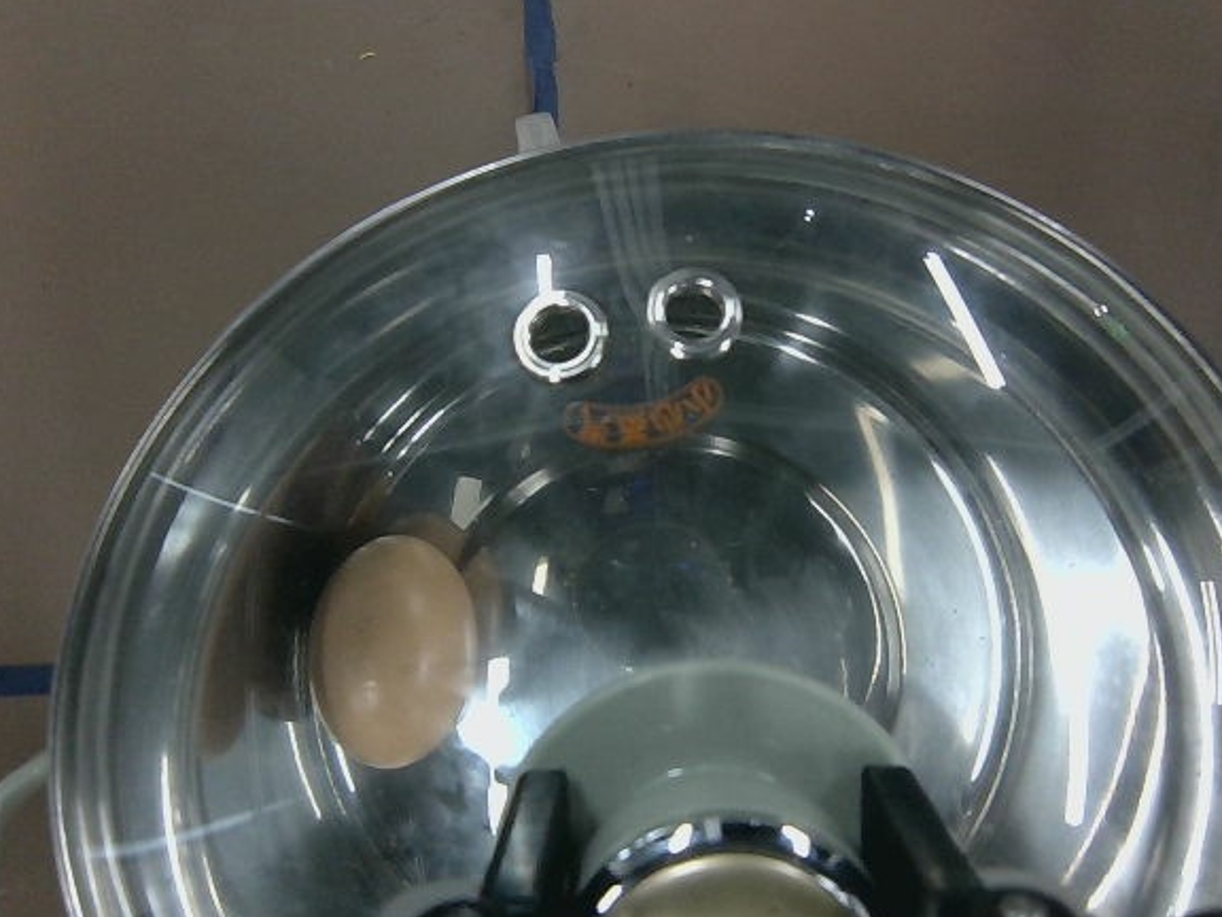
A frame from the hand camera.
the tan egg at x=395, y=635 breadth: 3.9 cm
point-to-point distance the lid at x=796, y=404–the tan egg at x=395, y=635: 11.4 cm
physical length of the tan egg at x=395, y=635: 5.7 cm
